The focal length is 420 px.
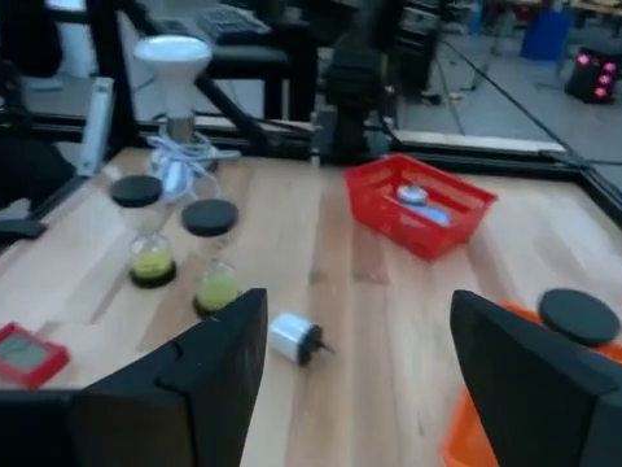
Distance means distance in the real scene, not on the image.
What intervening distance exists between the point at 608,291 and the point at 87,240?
563 millimetres

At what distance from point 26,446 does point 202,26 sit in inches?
49.58

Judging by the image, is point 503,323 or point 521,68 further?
point 521,68

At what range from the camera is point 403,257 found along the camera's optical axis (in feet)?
1.543

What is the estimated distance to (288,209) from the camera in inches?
21.51

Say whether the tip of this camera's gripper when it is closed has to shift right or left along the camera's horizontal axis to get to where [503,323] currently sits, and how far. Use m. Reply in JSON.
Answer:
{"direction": "right", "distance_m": 0.026}

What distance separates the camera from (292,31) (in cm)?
103.6

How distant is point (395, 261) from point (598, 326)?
23.1cm

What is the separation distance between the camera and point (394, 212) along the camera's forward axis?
0.470 m

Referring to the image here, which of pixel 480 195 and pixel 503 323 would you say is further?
pixel 480 195

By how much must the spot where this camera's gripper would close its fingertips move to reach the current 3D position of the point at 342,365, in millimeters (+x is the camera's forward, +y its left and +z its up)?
(233, -13, -87)

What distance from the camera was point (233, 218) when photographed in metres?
0.336

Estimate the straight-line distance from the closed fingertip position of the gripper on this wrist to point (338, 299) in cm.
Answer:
30.3

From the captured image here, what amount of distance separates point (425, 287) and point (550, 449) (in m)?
0.371

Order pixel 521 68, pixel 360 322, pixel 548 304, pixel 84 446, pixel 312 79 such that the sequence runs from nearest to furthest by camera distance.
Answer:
pixel 84 446 < pixel 548 304 < pixel 360 322 < pixel 312 79 < pixel 521 68

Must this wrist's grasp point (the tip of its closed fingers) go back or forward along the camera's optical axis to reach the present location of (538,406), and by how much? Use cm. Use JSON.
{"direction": "back", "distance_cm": 3.9}

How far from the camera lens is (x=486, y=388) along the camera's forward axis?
8.7 centimetres

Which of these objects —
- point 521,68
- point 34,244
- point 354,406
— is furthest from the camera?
point 521,68

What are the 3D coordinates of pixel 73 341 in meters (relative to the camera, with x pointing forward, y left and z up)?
(0.349, 0.195, -0.089)

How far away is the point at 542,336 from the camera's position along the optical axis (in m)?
0.077

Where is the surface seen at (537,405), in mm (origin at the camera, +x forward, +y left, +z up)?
(70, -38, -29)

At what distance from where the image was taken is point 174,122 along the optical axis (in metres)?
0.587

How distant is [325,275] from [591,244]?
0.338 m

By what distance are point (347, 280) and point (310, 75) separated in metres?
0.784

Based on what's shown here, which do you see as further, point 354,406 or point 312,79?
point 312,79

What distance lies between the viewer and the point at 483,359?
0.287 ft

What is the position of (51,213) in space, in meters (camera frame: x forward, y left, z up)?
(0.507, 0.309, 0.024)
